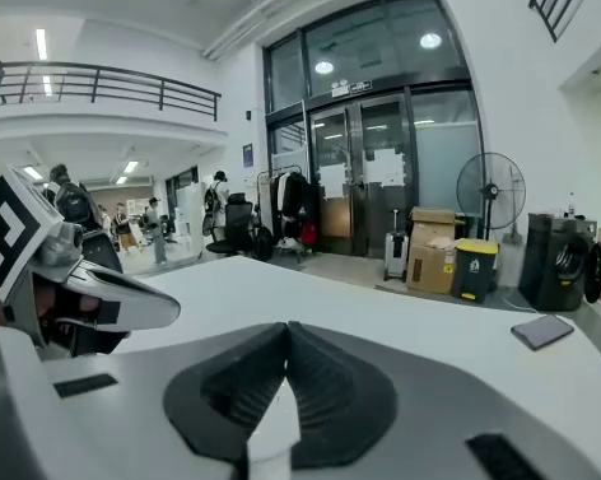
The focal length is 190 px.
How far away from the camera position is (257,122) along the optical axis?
3.348m

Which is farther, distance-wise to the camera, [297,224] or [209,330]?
[297,224]

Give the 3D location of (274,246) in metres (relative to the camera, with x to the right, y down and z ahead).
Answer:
(-0.502, 0.125, 3.677)

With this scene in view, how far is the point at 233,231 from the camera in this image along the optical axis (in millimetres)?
2696

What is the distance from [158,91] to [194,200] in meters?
2.535

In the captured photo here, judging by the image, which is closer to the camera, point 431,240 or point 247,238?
point 431,240

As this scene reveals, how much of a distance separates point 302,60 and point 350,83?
3.987 ft

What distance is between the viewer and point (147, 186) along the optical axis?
16.631ft

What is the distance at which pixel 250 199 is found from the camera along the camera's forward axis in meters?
3.779

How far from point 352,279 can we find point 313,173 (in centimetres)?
191.6

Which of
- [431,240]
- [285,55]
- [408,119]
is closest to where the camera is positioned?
[431,240]

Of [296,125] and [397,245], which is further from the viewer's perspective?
[296,125]

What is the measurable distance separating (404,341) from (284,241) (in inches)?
119.43

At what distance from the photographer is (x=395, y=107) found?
89.81 inches

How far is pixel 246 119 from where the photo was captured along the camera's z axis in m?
3.451

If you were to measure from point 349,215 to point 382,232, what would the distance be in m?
0.584

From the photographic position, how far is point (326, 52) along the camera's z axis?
2611 mm

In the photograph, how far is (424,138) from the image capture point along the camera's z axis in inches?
87.17

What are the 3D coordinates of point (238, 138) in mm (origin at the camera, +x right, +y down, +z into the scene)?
(-1306, -2170, 3662)

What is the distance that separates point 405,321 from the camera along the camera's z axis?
1.193ft

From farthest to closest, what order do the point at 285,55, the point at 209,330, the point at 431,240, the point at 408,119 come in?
the point at 285,55, the point at 408,119, the point at 431,240, the point at 209,330

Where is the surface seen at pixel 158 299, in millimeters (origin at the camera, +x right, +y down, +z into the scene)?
(-126, 55, 145)

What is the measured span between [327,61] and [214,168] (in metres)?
3.416
